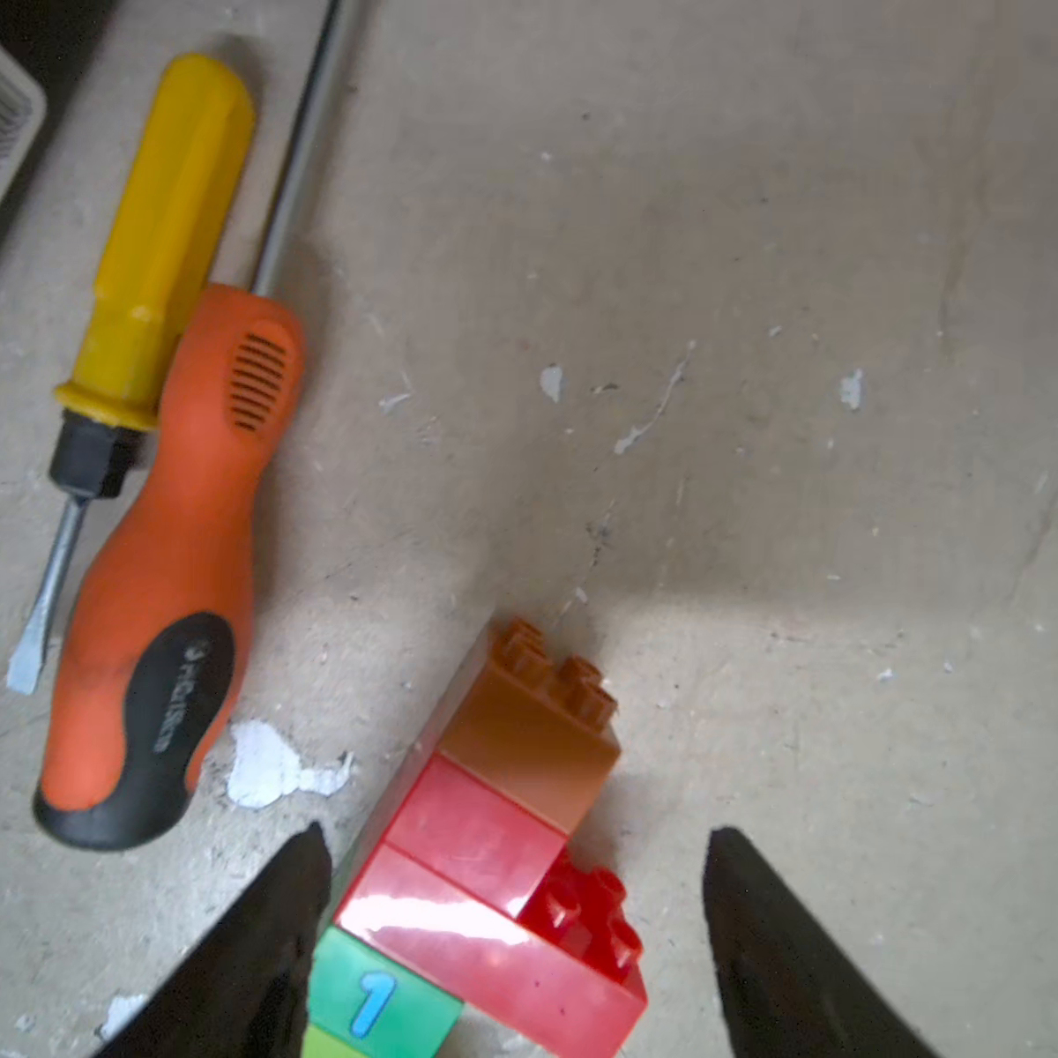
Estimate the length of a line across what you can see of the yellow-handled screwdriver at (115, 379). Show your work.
True size: about 13.1 cm
Opposite edges: (11, 688), (222, 64)
Size in the image = sqrt((222 - 11)^2 + (688 - 64)^2) = 659 px
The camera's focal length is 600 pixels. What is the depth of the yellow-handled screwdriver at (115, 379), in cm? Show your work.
Depth = focal length * true size / size in the image = 600 * 13.1 / 659 = 11.9 cm
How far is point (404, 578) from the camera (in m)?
0.14
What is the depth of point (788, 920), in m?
0.07
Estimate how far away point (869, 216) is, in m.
0.14
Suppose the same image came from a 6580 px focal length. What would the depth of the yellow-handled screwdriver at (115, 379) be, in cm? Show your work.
Depth = focal length * true size / size in the image = 6580 * 13.1 / 659 = 130.8 cm
